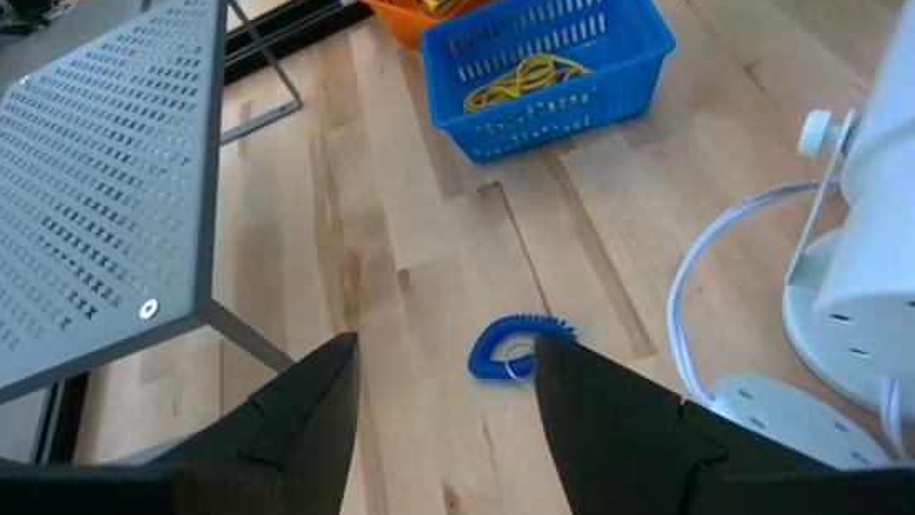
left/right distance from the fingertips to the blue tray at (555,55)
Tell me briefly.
About 0.106 meters right.

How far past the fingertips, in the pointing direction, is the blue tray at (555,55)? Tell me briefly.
Around 0.341 meters forward.

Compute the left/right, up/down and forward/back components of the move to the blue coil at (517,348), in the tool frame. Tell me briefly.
You'd move 0.056 meters right, 0.100 meters down and 0.179 meters forward.

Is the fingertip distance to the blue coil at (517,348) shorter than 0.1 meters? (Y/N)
N

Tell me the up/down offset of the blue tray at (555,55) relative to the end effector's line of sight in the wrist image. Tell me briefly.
0.061 meters up in the tool frame.

